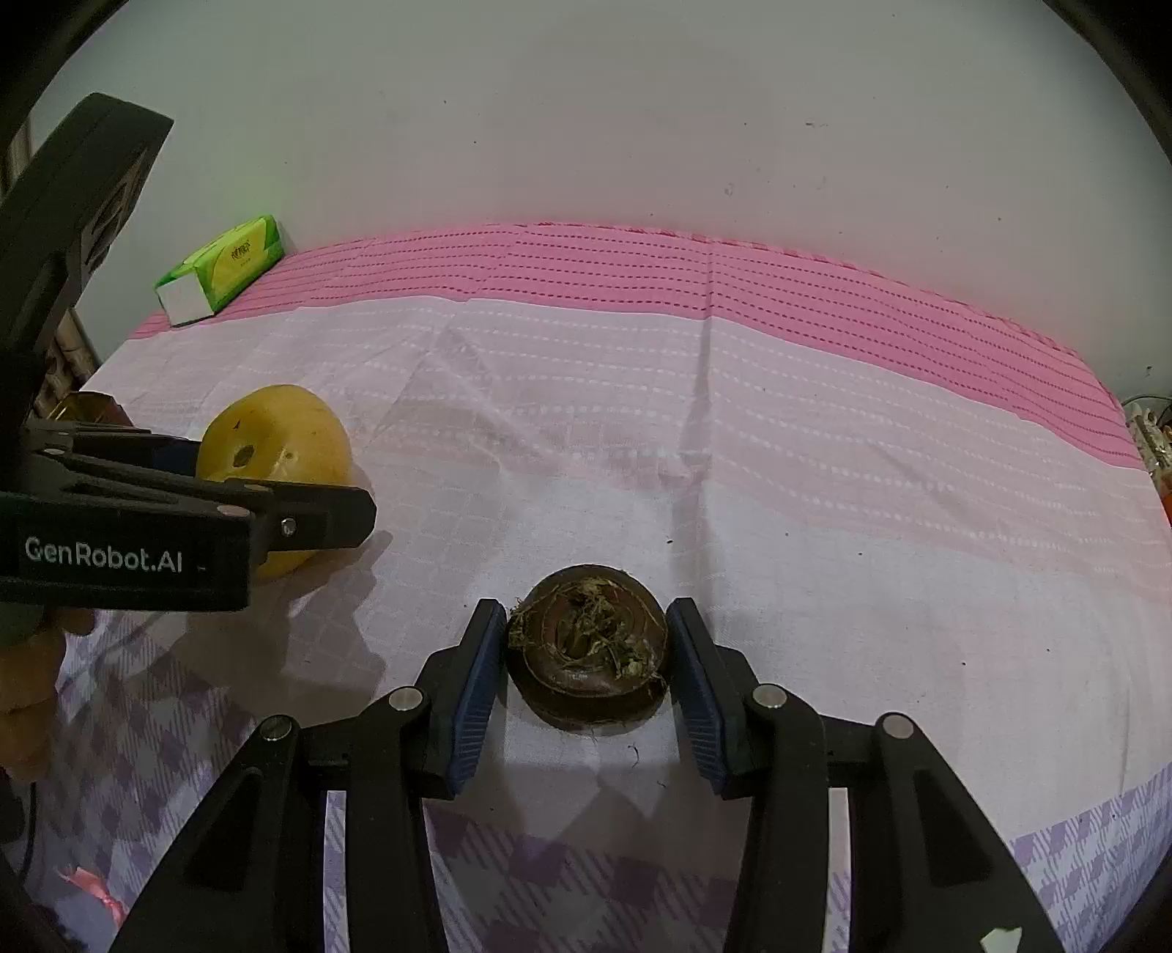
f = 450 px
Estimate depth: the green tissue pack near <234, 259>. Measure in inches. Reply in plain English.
12.3 in or so.

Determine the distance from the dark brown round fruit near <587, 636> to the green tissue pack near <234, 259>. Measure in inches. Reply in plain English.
It's about 19.8 in.

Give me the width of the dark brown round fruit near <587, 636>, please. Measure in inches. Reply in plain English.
It measures about 1.5 in.

